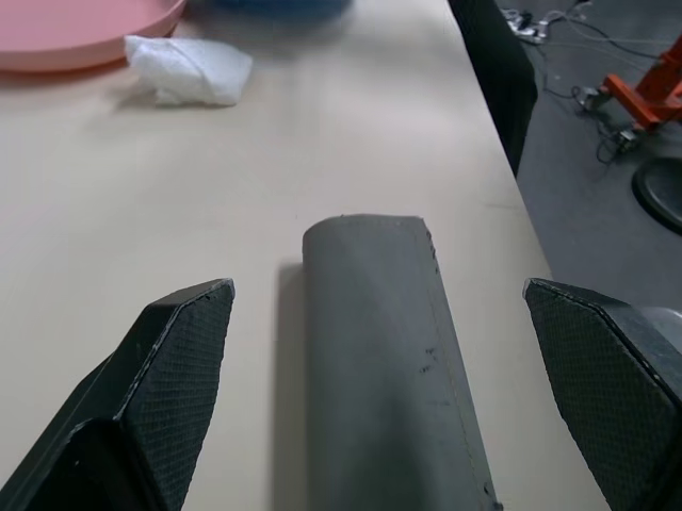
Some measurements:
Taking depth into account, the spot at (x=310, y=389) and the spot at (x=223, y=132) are 18.8 centimeters apart.
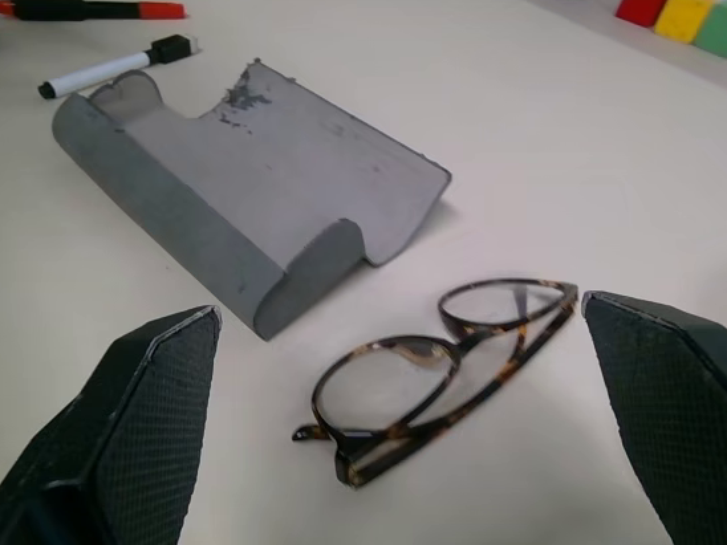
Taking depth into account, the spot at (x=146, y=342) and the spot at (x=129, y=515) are 2.4 centimeters apart.
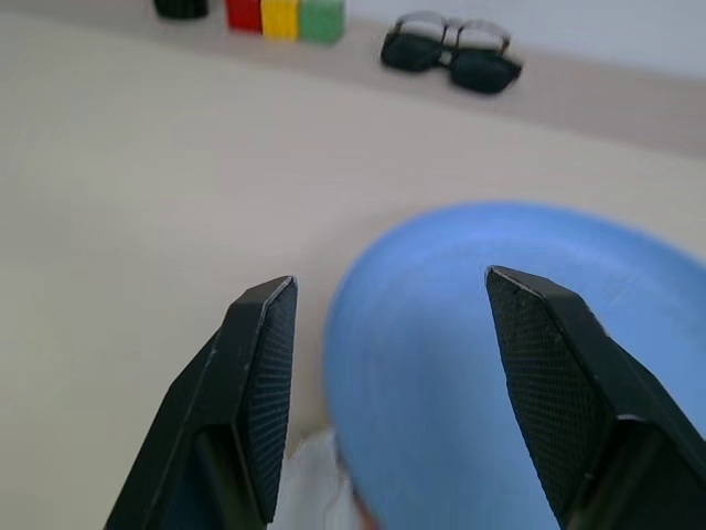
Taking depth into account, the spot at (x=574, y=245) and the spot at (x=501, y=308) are 17.0 centimeters apart.
